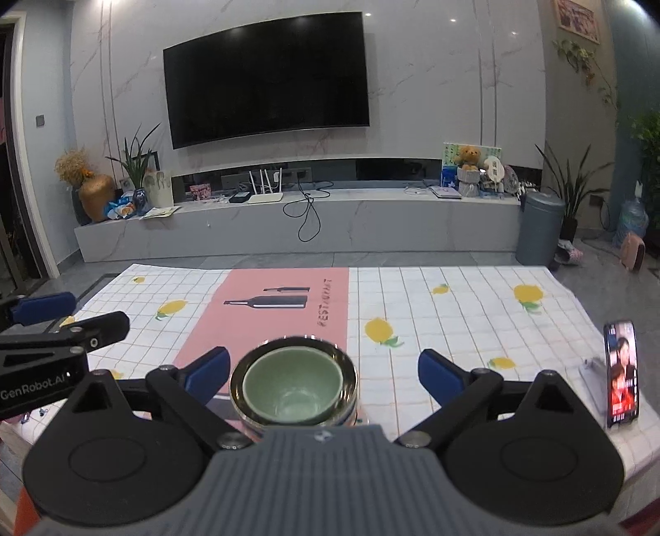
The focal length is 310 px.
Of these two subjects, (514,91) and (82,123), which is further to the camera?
(82,123)

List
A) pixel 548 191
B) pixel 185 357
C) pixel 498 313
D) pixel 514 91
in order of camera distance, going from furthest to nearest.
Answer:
pixel 548 191, pixel 514 91, pixel 498 313, pixel 185 357

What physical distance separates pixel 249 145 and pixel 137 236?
956 mm

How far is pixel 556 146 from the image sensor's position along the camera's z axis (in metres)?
1.445

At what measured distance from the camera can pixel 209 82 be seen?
1.426 meters

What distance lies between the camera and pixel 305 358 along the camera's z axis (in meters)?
0.316

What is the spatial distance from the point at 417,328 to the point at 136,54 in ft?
7.655

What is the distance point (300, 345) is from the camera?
32.7cm

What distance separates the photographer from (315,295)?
0.625 m

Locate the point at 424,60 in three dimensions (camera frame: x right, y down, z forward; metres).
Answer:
(0.560, -1.225, 1.359)

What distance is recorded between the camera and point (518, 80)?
1.311 metres

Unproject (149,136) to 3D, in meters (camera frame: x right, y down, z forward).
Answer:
(-1.184, -0.957, 1.686)

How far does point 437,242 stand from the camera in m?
1.638

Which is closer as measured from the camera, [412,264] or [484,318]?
[484,318]

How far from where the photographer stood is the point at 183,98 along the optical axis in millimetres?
1476

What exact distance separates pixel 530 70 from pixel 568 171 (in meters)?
0.682

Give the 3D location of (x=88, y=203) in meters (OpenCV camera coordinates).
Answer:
(-1.706, -0.536, 1.698)

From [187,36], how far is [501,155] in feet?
6.883

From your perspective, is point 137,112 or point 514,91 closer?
point 514,91

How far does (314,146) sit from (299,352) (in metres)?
1.609

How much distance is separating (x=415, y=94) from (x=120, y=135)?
78.28 inches

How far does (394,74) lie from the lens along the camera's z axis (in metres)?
1.425

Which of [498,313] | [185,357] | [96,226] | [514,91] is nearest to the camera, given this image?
[185,357]
